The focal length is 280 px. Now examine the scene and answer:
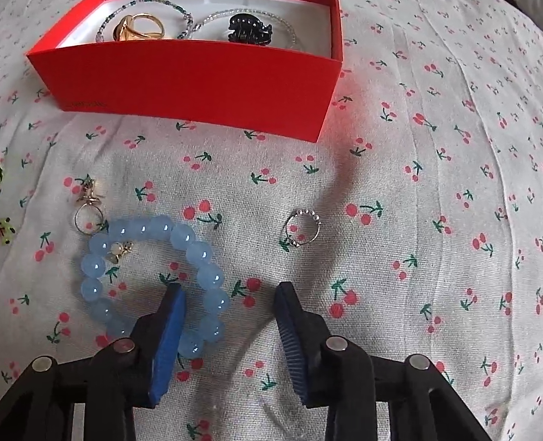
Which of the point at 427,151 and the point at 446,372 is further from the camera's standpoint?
the point at 427,151

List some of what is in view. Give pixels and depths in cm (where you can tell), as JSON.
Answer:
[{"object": "red box", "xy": [194, 77], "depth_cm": 12.1}, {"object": "small earring", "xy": [117, 251], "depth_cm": 12.0}, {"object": "charm", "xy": [85, 202], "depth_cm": 12.7}, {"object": "blue bead bracelet", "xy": [194, 251]}, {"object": "silver ring", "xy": [303, 225]}]

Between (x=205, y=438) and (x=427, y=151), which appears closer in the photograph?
(x=205, y=438)

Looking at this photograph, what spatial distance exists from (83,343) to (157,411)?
0.149ft

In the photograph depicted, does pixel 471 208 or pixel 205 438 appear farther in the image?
pixel 471 208

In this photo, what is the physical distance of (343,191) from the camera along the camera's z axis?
136mm

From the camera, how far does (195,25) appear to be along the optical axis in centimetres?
13.9

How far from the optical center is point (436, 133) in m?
0.157

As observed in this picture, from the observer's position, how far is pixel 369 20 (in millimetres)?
198

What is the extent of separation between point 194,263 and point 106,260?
0.144 ft

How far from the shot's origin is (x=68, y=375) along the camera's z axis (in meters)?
0.056

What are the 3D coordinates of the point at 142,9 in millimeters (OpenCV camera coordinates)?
(-81, -144, 137)

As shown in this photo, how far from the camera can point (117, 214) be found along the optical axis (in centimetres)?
12.7

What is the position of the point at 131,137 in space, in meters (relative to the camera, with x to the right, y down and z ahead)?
(-0.079, -0.048, 0.144)

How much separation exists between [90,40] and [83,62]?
4.6cm

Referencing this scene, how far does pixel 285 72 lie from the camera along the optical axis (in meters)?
0.112

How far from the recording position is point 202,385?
0.097 m

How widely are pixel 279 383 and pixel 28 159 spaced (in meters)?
0.195
